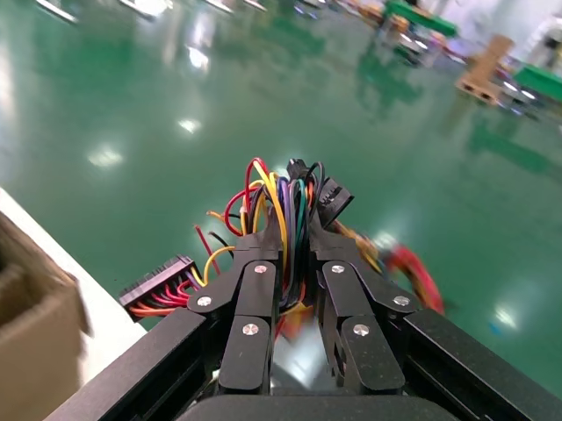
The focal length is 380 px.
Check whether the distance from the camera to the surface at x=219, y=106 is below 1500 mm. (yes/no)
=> No
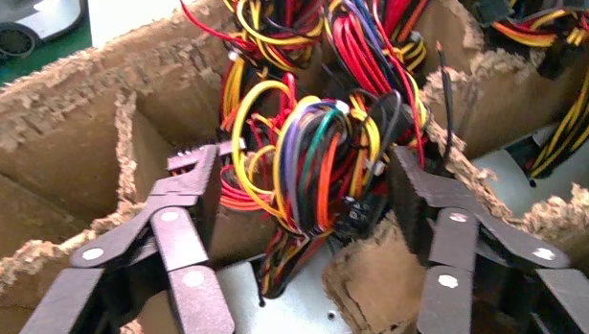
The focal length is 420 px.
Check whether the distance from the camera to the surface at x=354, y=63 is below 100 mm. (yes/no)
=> No
